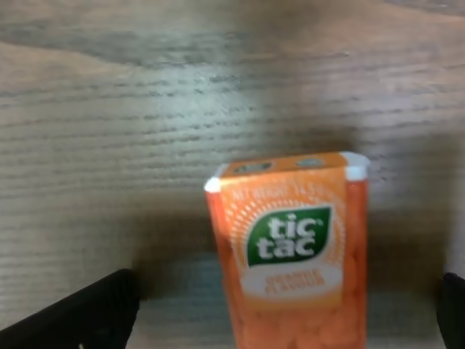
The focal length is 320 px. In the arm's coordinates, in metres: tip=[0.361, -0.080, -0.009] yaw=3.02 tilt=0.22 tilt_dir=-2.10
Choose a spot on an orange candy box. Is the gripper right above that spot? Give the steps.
Orange candy box: at (292, 253)
Where the gripper would land: (280, 291)
Offset right in the image ≈ 0.003 m
Offset up in the image ≈ 0.020 m
Image right, in the arm's axes = (cos(yaw), sin(yaw)) = (cos(3.02), sin(3.02)) = (-0.993, 0.121)
Image up, in the arm's axes = (-sin(yaw), cos(yaw)) = (-0.121, -0.993)
Move = offset right × image right + offset up × image up = 0.003 × (-0.993, 0.121) + 0.020 × (-0.121, -0.993) = (-0.005, -0.019) m
Goal = tip + move = (0.361, -0.080) + (-0.005, -0.019) = (0.356, -0.099) m
Distance to move = √((-0.005)² + (-0.019)²) = 0.01965 m
Lined up (within 0.02 m)? 0.01965 < 0.02, so yes
